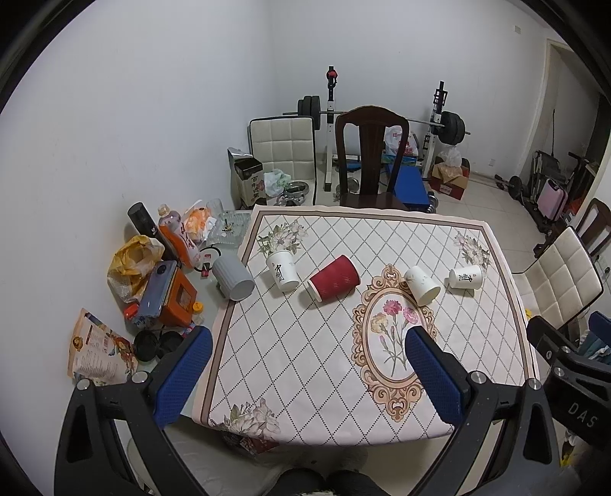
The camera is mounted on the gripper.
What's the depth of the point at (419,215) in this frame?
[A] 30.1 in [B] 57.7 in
[A] 30.1 in
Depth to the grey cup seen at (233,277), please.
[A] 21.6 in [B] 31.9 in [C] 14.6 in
[A] 21.6 in
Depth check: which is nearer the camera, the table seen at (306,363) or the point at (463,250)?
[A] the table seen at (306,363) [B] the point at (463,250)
[A] the table seen at (306,363)
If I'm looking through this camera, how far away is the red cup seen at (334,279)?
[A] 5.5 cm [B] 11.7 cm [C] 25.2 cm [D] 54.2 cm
[D] 54.2 cm
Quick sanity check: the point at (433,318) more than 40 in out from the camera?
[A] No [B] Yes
[A] No
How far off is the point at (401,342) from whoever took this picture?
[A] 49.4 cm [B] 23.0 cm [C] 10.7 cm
[A] 49.4 cm
